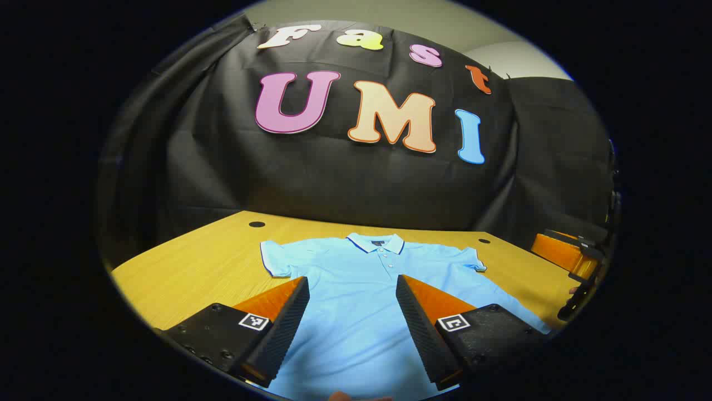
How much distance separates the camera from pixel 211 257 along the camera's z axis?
248 mm

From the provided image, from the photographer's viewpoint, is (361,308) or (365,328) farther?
(361,308)

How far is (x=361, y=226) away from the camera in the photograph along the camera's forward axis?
0.613 metres

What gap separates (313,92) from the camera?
0.496m

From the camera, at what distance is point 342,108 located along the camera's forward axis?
53.3 centimetres

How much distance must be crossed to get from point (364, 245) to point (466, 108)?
0.768 m

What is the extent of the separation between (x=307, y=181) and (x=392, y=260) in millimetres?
405

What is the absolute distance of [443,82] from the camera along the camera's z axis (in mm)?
535

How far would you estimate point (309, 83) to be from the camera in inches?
19.11

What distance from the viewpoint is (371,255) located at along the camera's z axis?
0.384 metres

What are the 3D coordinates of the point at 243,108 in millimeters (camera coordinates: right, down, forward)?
(-423, -410, 475)

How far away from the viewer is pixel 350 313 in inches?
7.43

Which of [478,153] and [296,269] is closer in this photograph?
[296,269]

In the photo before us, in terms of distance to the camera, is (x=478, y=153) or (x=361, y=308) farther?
(x=478, y=153)

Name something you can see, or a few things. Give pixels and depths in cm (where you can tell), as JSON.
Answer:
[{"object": "black cloth wall", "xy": [334, 178], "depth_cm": 59.3}, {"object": "light blue short-sleeved polo shirt", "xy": [356, 289], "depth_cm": 24.8}, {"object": "yellow wooden table", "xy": [194, 273]}]

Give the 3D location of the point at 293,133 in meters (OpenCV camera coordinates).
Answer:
(-0.215, -0.277, 0.541)

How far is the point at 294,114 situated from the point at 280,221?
1.375ft

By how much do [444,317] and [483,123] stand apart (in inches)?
34.78
